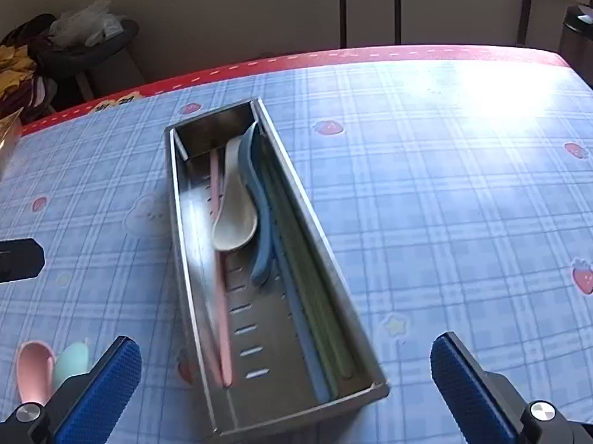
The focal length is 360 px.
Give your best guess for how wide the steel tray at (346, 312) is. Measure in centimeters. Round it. 10 centimeters
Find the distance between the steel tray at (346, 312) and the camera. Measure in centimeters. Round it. 19 centimeters
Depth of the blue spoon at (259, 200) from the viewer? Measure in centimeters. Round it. 28 centimeters
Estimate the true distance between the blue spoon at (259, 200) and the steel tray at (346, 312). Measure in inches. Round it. 5 inches
